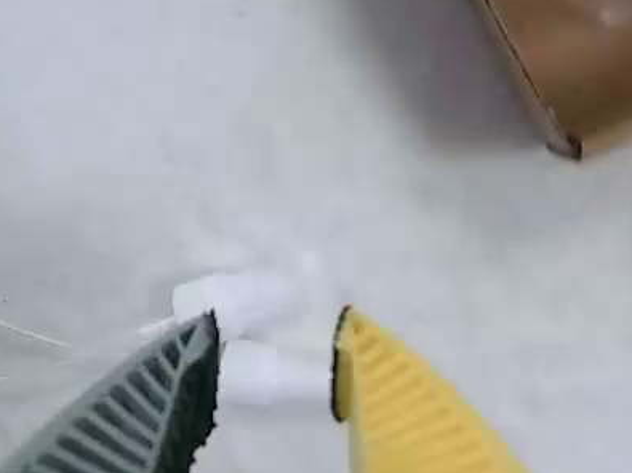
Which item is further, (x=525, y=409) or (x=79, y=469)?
(x=525, y=409)

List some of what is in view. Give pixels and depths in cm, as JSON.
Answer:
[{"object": "white table", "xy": [7, 34], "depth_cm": 28.5}]

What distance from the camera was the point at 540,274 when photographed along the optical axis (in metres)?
0.25

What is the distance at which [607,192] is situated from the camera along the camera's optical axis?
9.85 inches

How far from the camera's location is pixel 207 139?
0.27 metres

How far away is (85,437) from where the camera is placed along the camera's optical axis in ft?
0.32

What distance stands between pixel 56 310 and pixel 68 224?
36mm

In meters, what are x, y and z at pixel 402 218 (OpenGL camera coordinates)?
(0.031, 0.007, -0.258)

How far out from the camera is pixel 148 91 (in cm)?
27.2

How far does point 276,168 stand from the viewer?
26.5cm

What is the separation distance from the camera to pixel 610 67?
25.3 centimetres

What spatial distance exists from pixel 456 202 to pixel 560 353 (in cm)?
6.3

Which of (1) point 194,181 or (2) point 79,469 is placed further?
(1) point 194,181

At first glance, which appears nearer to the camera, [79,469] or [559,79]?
[79,469]

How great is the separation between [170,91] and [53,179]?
60 millimetres

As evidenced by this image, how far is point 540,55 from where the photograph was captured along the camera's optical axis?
10.05 inches

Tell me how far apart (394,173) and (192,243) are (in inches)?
3.13

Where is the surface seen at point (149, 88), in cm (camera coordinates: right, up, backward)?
(-6.3, 5.6, -27.2)
